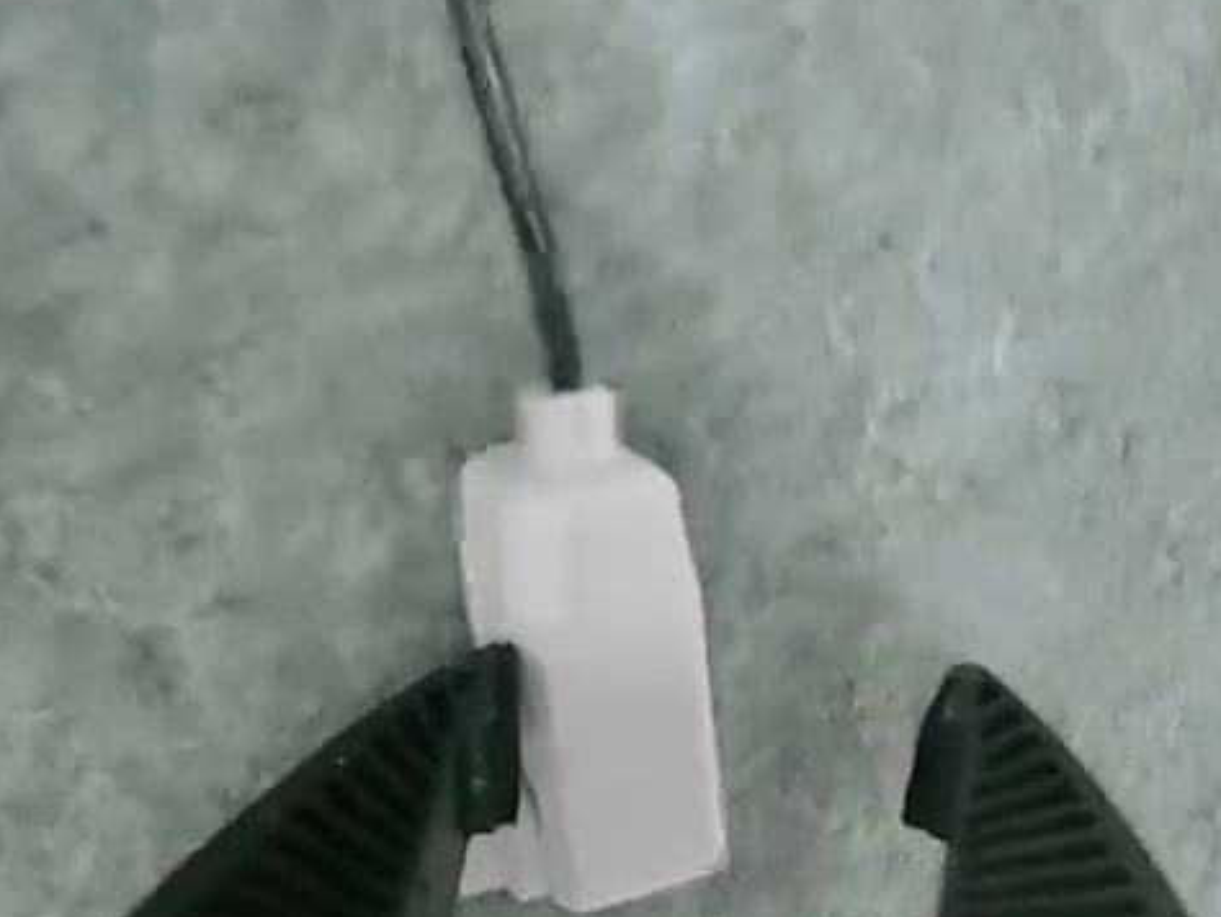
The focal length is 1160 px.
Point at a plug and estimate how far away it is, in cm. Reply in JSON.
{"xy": [578, 570], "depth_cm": 12.2}
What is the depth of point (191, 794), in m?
0.13
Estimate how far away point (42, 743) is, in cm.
12.2
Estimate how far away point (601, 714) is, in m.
0.12
